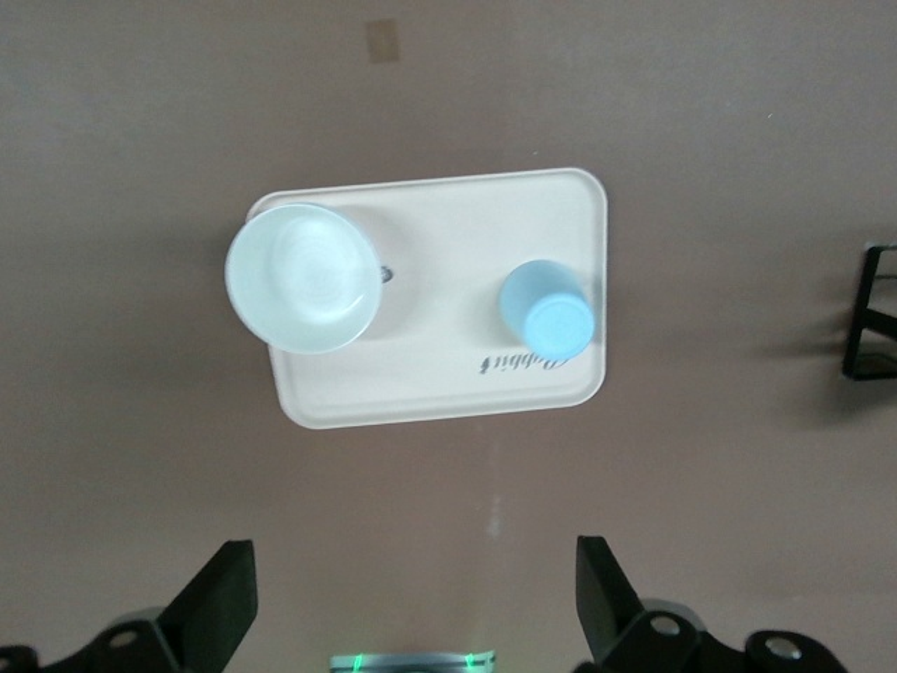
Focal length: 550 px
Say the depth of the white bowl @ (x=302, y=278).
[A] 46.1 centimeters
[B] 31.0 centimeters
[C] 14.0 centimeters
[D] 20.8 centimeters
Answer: [A]
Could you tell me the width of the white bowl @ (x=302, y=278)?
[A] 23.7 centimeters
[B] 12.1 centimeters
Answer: [B]
